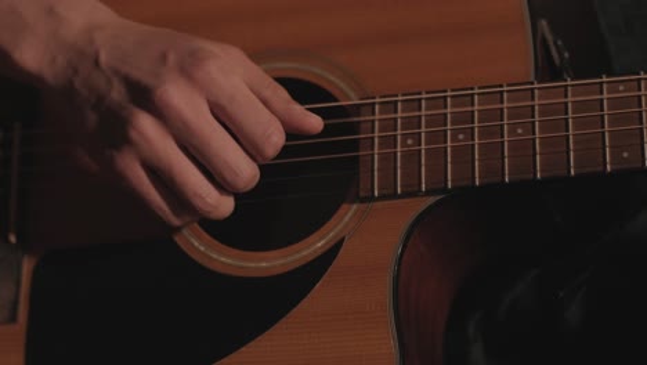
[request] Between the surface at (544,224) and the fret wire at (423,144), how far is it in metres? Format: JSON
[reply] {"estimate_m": 0.079}
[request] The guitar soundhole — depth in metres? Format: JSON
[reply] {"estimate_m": 0.706}
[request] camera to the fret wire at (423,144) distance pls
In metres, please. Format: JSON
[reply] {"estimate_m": 0.673}
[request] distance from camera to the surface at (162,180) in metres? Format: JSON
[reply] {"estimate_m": 0.676}
